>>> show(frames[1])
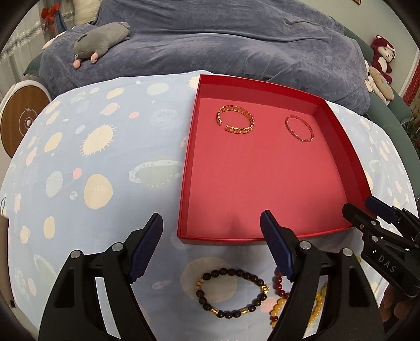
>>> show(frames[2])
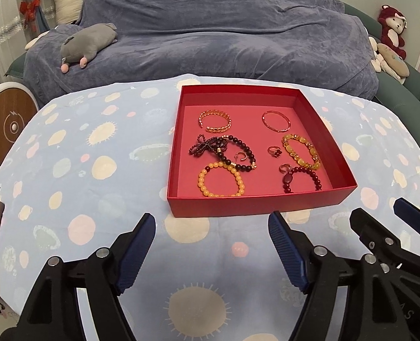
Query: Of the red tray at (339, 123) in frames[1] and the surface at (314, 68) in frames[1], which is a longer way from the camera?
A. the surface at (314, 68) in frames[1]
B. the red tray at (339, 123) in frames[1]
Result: A
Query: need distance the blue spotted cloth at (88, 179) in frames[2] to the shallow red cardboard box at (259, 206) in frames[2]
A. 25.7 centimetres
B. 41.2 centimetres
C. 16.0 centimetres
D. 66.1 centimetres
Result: A
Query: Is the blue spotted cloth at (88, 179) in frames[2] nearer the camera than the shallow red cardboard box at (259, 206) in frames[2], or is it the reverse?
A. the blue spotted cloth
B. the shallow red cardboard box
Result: B
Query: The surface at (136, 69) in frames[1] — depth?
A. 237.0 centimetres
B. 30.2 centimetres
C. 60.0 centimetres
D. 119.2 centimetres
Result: C
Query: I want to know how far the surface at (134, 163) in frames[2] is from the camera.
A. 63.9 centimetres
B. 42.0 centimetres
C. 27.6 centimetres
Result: C
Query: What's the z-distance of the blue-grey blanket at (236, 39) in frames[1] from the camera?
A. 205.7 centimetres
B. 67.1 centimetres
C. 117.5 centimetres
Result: B
